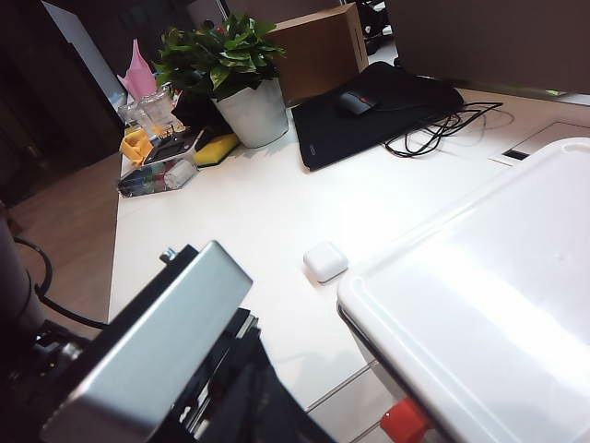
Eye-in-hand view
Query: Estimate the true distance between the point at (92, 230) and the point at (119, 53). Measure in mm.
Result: 1590
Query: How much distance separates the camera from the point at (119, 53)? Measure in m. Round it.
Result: 3.55
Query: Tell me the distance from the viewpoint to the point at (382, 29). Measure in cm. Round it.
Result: 132
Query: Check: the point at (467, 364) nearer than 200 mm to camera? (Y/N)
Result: Y
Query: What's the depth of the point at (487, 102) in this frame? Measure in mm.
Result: 684
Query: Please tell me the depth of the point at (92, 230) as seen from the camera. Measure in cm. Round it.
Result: 294
